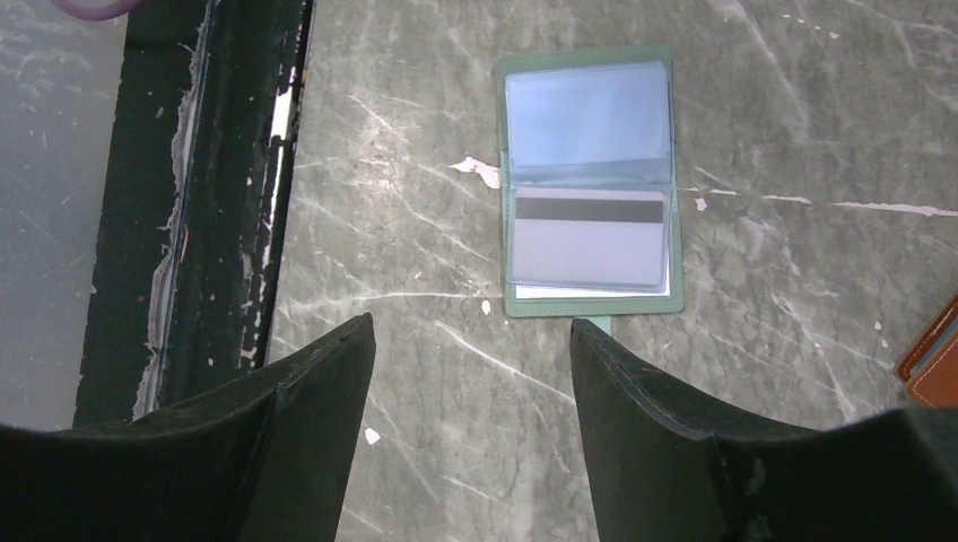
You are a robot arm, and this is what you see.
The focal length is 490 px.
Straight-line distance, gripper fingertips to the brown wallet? 269 millimeters from the fingertips.
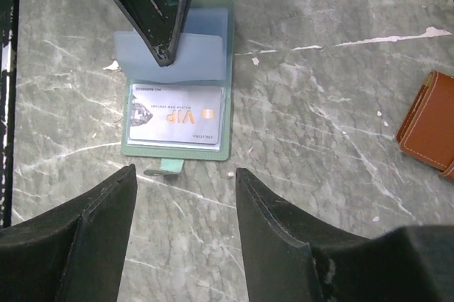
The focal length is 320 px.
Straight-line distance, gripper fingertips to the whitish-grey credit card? 169 millimeters from the fingertips.
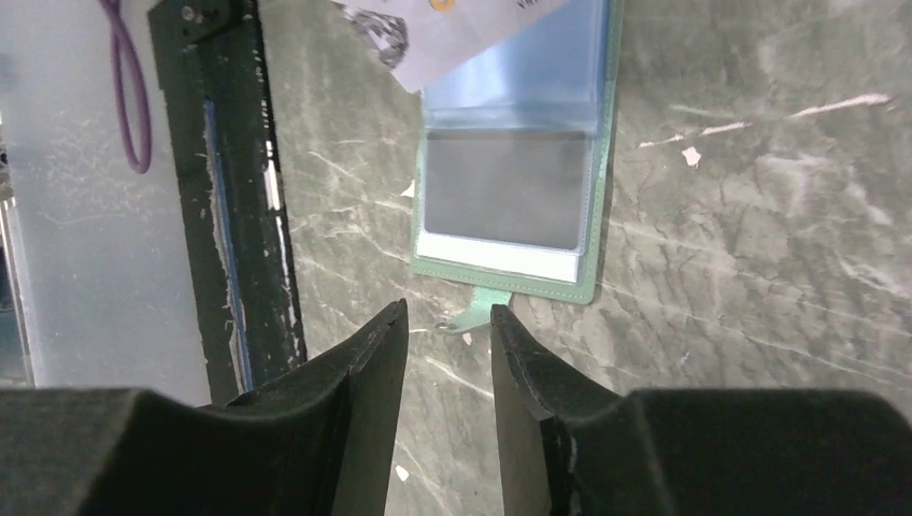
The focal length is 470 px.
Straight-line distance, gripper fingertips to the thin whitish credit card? 96 millimeters from the fingertips.
